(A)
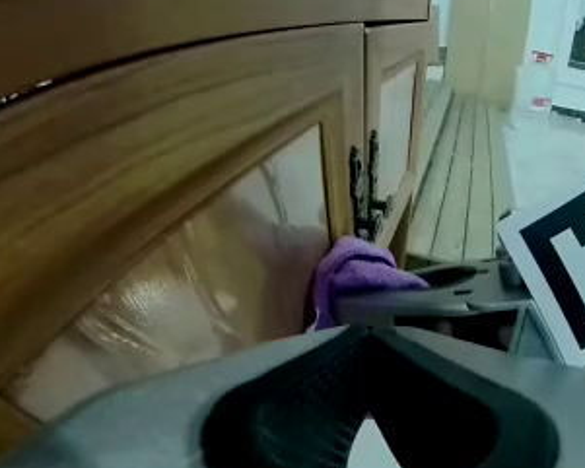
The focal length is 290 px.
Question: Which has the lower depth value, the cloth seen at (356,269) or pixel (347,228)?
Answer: Of the cloth seen at (356,269) and pixel (347,228), the shallower in depth is the cloth seen at (356,269).

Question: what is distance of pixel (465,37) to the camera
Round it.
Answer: The image puts pixel (465,37) at a depth of 158 centimetres.

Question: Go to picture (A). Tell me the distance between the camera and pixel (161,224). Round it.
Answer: Looking through the camera, pixel (161,224) is about 9 centimetres away.

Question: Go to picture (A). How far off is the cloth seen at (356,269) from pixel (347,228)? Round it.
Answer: The segment joining pixel (347,228) and the cloth seen at (356,269) has a length of 5 centimetres.

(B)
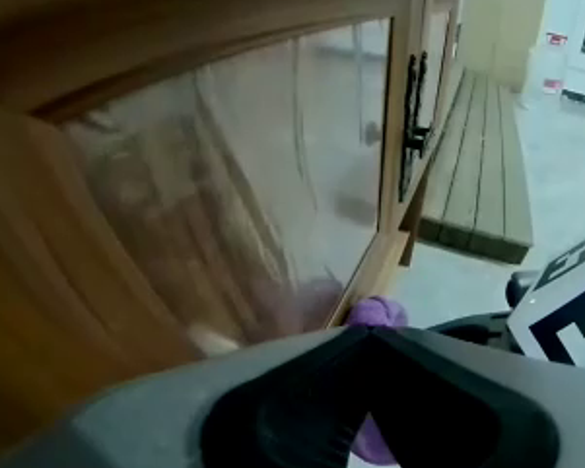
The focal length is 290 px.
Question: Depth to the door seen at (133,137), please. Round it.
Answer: From where the picture was taken, the door seen at (133,137) is about 5 centimetres away.

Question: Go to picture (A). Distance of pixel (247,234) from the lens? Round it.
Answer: Judging by eye, pixel (247,234) is 13 centimetres from the camera.

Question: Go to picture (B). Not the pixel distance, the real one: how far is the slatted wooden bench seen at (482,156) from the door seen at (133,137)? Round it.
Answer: The distance from the slatted wooden bench seen at (482,156) to the door seen at (133,137) is 115 centimetres.

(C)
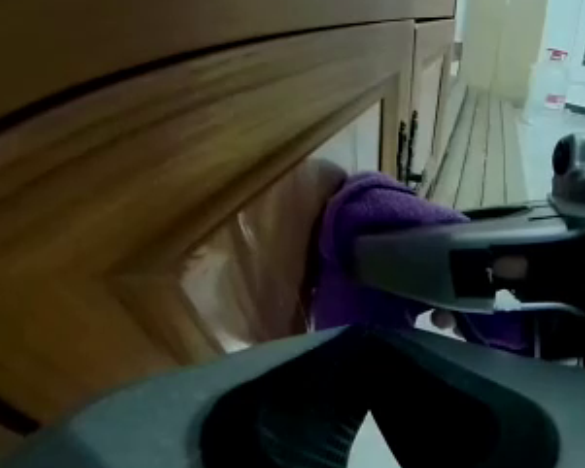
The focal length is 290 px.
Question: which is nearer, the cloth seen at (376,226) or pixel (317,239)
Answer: In the comparison between the cloth seen at (376,226) and pixel (317,239), the closer to the camera is the cloth seen at (376,226).

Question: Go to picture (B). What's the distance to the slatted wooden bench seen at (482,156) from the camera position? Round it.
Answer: Seen from the camera, the slatted wooden bench seen at (482,156) lies at a depth of 91 centimetres.

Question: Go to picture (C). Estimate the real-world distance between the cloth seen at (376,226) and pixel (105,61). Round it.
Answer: The vector from the cloth seen at (376,226) to pixel (105,61) has a length of 12 centimetres.

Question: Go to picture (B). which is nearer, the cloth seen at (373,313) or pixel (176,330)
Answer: Between the cloth seen at (373,313) and pixel (176,330), the one more in the foreground is pixel (176,330).

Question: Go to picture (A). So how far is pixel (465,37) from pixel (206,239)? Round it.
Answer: Measured point to point, pixel (465,37) and pixel (206,239) are 240 centimetres apart.

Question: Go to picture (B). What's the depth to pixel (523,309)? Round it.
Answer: From where the picture was taken, pixel (523,309) is about 10 centimetres away.

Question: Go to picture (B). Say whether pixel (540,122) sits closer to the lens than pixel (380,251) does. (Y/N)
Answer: N.

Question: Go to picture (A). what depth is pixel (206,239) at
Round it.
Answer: The range from the camera to pixel (206,239) is 11 centimetres.

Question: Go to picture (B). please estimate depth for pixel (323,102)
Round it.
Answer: The camera sees pixel (323,102) at a depth of 11 centimetres.

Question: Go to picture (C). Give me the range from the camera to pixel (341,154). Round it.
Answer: In camera coordinates, pixel (341,154) has a depth of 16 centimetres.

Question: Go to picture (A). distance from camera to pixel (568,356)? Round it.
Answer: Pixel (568,356) lies at roughly 7 centimetres from the camera.

